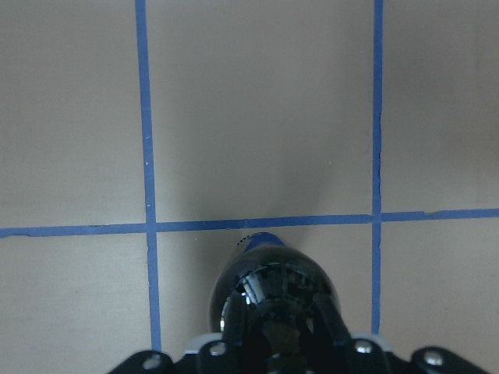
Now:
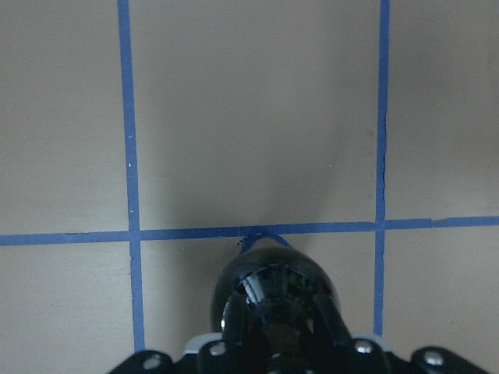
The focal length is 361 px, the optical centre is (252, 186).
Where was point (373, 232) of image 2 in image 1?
[369, 224]
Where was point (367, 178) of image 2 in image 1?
[364, 174]
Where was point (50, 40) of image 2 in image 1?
[75, 51]
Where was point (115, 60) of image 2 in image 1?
[133, 68]
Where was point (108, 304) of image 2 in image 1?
[127, 290]
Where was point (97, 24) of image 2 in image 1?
[118, 36]
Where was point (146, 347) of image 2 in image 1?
[161, 330]
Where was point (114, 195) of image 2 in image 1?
[132, 191]
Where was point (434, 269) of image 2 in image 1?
[428, 259]
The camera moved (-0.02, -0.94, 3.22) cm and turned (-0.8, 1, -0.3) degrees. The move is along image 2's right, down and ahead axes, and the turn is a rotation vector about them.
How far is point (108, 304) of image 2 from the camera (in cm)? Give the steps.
Match in image 1: (127, 290)
Lens distortion: small
Without the rotation = (127, 290) rotated by (0.8, -1, 0.3) degrees = (120, 285)
Shift in y = 285 - 304 = -19 px
Pixels from centre = 285 - 186 = 99 px
Depth = (focal length * move down - pixels from centre * move ahead) / shift = (361 * (-0.94) - 99 * 3.22) / (-19) = (-339.34 - 318.78) / (-19) = -658.12 / (-19) = 34.6 cm
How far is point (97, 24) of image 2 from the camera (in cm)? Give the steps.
Match in image 1: (118, 36)
Lens distortion: small
Without the rotation = (118, 36) rotated by (0.8, -1, 0.3) degrees = (111, 28)
Shift in x = 111 - 97 = 14 px
Pixels from centre = 111 - 252 = -141 px
Depth = (focal length * move right - pixels from centre * move ahead) / shift = (361 * (-0.02) - (-141) * 3.22) / 14 = (-7.22 - (-454.02)) / 14 = 446.8 / 14 = 31.9 cm
